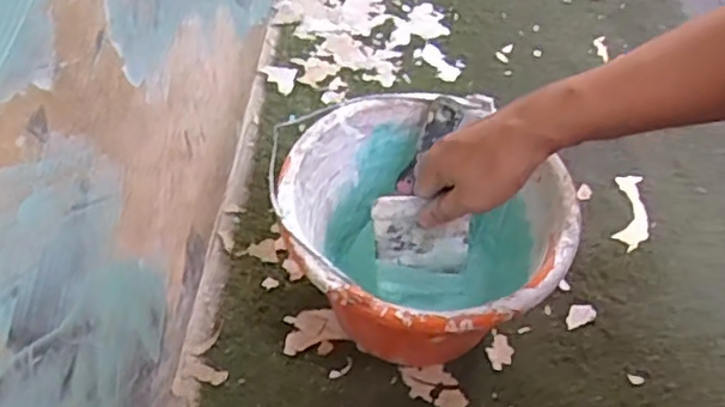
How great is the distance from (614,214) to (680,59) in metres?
0.39

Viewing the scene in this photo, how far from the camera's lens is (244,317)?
2.238ft

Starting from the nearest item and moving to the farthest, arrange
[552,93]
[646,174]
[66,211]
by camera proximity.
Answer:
[66,211] → [552,93] → [646,174]

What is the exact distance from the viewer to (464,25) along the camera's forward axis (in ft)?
3.27

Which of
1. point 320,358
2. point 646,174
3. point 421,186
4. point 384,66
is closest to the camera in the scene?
point 421,186

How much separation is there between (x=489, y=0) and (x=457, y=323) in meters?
0.64

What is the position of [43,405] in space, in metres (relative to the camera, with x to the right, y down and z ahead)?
(-0.174, 0.110, 0.393)

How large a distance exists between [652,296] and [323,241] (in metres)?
0.34

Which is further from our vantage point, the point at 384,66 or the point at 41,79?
the point at 384,66

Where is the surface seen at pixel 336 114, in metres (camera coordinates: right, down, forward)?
(-0.023, -0.081, 0.652)

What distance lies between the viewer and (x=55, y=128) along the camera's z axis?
0.39 meters

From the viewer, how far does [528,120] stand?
487mm

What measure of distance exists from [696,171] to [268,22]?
58.6cm

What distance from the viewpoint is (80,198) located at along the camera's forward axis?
16.56 inches

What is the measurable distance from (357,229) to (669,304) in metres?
0.33

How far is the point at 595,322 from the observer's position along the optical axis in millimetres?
713

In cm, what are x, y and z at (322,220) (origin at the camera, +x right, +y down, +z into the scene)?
(-3.7, 1.6, 66.8)

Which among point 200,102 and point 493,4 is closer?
point 200,102

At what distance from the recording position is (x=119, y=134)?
0.47 metres

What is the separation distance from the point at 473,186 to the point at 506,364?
224mm

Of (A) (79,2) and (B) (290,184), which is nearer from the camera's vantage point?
(A) (79,2)

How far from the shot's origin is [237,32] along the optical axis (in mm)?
815

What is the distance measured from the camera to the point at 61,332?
1.344ft
